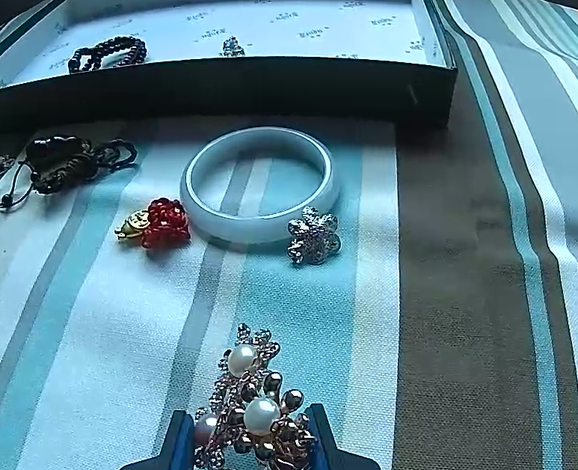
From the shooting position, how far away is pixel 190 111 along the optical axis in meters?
0.24

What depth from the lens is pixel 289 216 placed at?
17.5 centimetres

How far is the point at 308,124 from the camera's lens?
0.764 ft

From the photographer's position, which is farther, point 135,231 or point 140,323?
point 135,231

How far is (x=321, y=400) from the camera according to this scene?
0.448 ft

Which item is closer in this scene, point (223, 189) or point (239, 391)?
point (239, 391)

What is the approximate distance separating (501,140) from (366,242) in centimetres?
10.8

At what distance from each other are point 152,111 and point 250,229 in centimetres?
11.6

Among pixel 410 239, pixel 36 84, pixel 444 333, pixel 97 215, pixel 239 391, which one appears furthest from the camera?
pixel 36 84

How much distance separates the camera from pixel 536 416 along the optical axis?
0.13 m

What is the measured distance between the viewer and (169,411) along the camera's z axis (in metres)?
0.14

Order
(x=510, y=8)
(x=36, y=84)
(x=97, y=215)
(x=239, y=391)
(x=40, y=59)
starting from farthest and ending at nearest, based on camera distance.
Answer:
(x=510, y=8), (x=40, y=59), (x=36, y=84), (x=97, y=215), (x=239, y=391)

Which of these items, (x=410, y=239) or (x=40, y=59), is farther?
(x=40, y=59)

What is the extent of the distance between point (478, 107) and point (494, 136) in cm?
2.8

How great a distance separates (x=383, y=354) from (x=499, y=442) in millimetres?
49

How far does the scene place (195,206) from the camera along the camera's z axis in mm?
183

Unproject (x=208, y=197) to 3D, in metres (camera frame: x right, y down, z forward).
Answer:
(-0.035, -0.017, 0.200)

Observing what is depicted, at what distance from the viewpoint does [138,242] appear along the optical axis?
186mm

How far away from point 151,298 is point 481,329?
0.399ft

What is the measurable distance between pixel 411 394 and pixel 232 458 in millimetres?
60

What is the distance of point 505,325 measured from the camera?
149 mm

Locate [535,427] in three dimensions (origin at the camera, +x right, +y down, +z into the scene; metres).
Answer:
(0.082, 0.058, 0.124)

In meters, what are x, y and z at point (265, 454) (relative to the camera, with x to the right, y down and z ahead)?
(-0.005, 0.052, 0.100)
